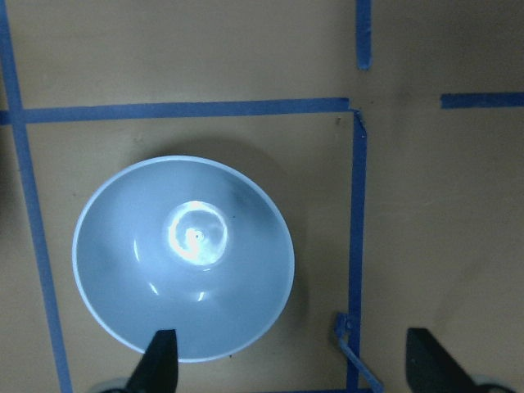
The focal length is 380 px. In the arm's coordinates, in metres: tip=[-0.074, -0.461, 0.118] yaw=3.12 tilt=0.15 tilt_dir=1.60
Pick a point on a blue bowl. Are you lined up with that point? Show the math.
Blue bowl: pixel (182, 246)
Spot straight below the gripper: (282, 256)
Error right in the picture ≈ -0.073 m
Error up in the picture ≈ -0.010 m (as if seen from straight overhead; perspective puts the point's pixel above the landing spot)
Picture right, in the arm's axes = (cos(yaw), sin(yaw)) = (cos(3.12), sin(3.12)) = (-1.000, 0.022)
Picture up, in the arm's axes = (-sin(yaw), cos(yaw)) = (-0.022, -1.000)
Move = error right × picture right + error up × picture up = -0.073 × (-1.000, 0.022) + (-0.010) × (-0.022, -1.000) = (0.073, 0.008) m
New position = tip + move = (-0.074, -0.461) + (0.073, 0.008) = (-0.001, -0.453) m
Length of the move = √(0.073² + 0.008²) = 0.073 m
Lined up (within 0.02 m)? 0.073 ≥ 0.02, so no
